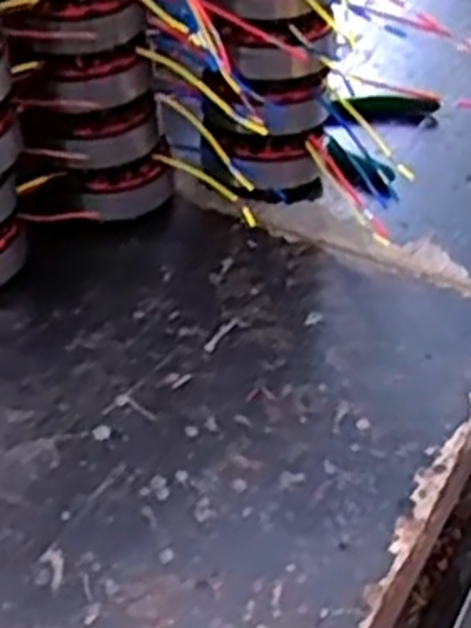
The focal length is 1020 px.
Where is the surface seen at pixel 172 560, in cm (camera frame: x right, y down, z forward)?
(-2.8, 11.2, 46.4)

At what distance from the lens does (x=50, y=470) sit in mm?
510

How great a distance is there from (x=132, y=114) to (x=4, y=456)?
9.30 inches

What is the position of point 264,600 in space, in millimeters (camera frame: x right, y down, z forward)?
(13, 126, 445)

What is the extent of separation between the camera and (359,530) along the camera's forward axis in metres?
0.474

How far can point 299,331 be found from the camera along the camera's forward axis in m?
0.591

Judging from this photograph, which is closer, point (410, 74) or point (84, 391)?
point (84, 391)

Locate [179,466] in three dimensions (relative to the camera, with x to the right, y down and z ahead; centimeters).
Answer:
(-2.8, 7.6, 51.0)

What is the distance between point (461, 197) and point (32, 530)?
1.271 feet

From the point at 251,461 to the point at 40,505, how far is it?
0.340 ft

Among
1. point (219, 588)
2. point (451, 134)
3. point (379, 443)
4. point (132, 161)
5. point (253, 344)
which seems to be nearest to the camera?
point (219, 588)

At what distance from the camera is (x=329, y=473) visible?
0.505 m

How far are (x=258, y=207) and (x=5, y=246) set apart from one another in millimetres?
172

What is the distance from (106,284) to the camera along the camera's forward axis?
24.79 inches

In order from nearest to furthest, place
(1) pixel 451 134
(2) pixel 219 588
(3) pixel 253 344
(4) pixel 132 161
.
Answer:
(2) pixel 219 588, (3) pixel 253 344, (4) pixel 132 161, (1) pixel 451 134

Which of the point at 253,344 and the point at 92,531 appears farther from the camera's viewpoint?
the point at 253,344

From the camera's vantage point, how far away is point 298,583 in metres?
0.451

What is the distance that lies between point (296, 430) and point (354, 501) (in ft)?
0.188

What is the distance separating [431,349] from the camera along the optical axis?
1.889ft

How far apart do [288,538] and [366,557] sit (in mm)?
38

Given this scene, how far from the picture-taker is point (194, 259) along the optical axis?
2.132 feet

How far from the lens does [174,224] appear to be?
2.246 ft

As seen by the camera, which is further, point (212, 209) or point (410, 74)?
point (410, 74)
